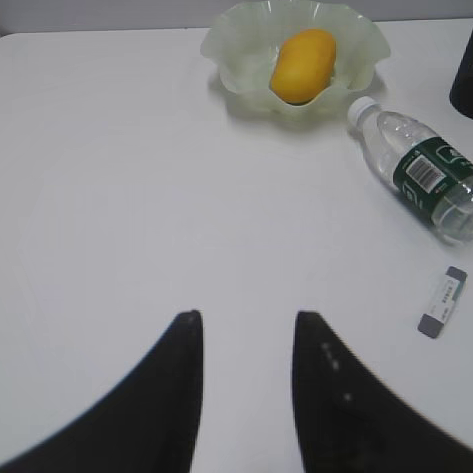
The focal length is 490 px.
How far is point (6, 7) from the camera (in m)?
0.66
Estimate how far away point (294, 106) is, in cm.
51.7
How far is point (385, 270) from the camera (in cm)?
41.9
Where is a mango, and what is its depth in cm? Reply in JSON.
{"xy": [303, 68], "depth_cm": 54.0}
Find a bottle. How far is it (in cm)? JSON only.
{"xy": [452, 193], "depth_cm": 41.0}
